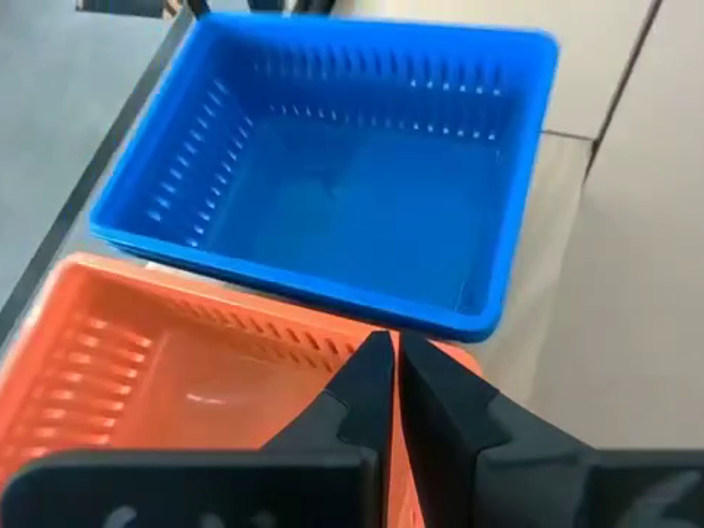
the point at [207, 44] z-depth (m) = 0.318
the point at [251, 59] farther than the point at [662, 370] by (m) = 0.099
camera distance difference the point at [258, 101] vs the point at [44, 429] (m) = 0.119
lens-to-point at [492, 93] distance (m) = 0.282
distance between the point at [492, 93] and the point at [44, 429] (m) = 0.306
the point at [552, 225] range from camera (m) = 0.279
